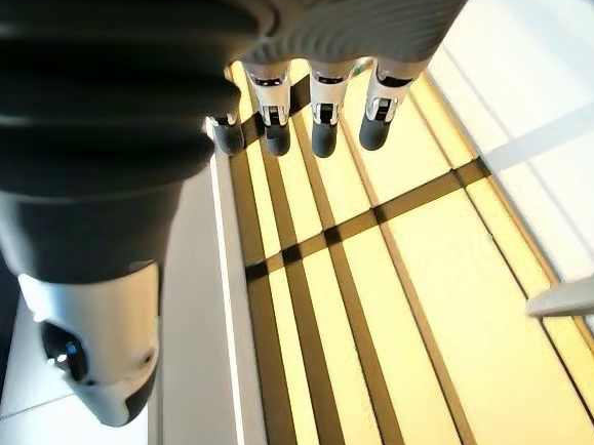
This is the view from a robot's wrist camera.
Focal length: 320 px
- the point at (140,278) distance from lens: 6.5 cm.
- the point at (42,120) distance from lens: 4.7 cm.
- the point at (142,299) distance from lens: 6.8 cm.
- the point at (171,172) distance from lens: 6.0 cm.
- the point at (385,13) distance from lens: 7.1 cm.
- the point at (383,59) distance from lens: 9.3 cm.
